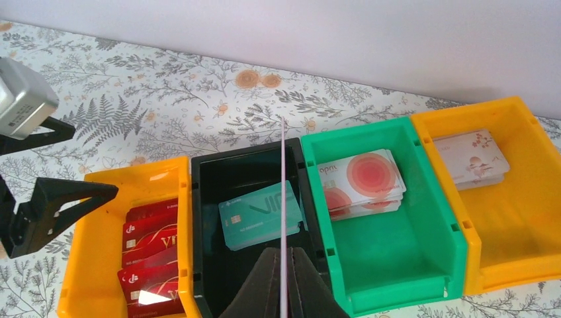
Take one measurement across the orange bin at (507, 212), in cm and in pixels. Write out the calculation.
Actual span: about 17.9 cm
Edges: (475, 104), (529, 281)
Span in the image = sqrt((529 - 475)^2 + (281 - 104)^2) = 185 px
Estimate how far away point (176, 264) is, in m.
0.32
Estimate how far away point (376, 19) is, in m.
0.34
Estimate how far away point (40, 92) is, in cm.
19.7
